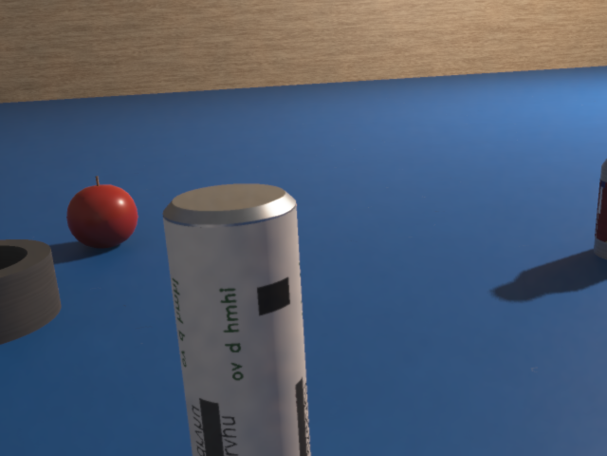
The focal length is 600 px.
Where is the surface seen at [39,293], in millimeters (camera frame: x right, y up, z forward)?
(-196, -48, 441)

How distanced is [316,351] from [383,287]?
0.381ft

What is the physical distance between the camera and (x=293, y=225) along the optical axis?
0.232m

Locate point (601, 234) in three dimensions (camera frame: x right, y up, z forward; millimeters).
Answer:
(260, -5, 518)

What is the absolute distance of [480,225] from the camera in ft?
2.072

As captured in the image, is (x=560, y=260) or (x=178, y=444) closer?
(x=178, y=444)

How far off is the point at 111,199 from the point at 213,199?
0.397 m

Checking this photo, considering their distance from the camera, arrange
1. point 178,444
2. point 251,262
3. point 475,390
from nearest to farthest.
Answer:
point 251,262, point 178,444, point 475,390

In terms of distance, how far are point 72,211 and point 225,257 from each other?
42.9cm

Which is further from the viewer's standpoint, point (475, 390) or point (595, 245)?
point (595, 245)

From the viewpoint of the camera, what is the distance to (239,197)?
23.5 cm

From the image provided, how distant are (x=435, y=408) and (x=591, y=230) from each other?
36.4cm

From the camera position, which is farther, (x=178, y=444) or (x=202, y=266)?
(x=178, y=444)

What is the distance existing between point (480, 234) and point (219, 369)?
0.432 m

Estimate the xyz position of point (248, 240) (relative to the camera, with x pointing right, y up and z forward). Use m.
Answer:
(-0.020, -0.005, 0.217)

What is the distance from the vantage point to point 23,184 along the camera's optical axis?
975mm

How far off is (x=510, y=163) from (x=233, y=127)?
83.1 centimetres

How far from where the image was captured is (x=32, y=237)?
67.5cm

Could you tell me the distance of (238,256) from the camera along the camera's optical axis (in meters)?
0.217

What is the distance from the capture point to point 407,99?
2.107 m

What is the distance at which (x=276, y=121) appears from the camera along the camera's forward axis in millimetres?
1666

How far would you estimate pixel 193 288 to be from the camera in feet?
0.735

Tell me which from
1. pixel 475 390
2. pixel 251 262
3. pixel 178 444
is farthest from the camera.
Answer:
pixel 475 390
